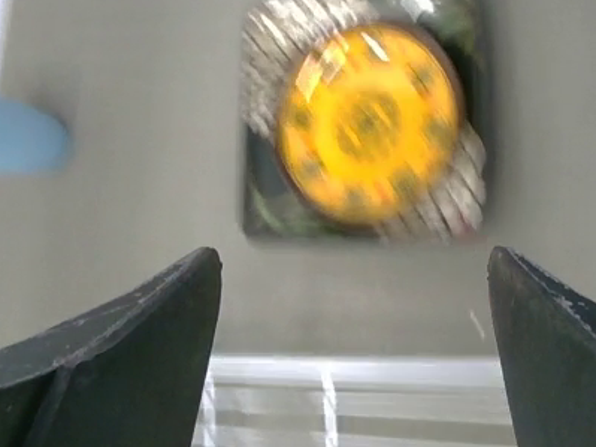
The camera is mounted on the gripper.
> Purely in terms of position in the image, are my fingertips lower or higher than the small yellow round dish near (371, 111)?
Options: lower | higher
lower
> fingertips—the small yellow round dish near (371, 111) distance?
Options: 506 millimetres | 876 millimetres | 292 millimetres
292 millimetres
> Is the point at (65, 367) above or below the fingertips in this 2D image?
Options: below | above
below
